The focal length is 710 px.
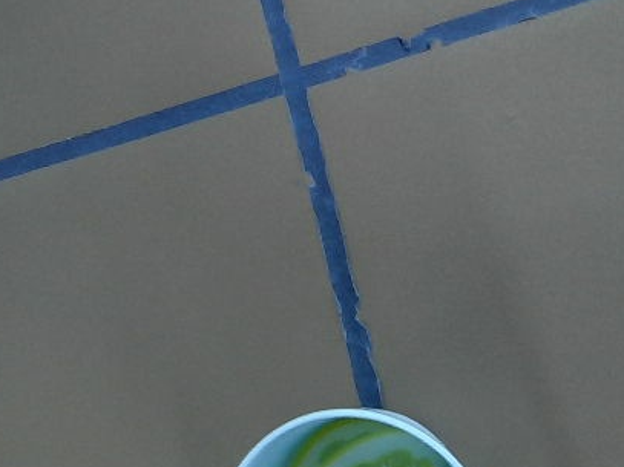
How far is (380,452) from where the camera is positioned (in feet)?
0.884

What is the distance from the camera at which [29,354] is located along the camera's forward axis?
307 mm

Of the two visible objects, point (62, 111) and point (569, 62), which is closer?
point (569, 62)

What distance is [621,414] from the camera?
0.867 ft

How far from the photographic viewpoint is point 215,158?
0.303m

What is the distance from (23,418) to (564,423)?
0.720ft

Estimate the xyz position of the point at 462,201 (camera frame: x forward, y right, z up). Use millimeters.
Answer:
(282, 59, 13)

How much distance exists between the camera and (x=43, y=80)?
0.322m

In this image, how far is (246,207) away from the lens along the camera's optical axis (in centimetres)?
29.8

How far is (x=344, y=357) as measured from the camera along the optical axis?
284 mm

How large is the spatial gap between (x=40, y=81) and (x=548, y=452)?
26.6 cm

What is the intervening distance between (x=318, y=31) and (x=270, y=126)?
4.6cm

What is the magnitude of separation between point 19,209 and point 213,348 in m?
0.112

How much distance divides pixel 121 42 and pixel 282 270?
0.130 m

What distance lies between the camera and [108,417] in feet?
0.977

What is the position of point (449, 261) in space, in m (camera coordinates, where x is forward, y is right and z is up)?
(0.281, 0.054, -0.011)

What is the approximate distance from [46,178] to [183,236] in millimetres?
72

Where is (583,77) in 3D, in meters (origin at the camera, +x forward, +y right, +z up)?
(0.280, 0.106, 0.061)

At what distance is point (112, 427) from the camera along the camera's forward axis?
11.69 inches

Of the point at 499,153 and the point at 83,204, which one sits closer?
the point at 499,153
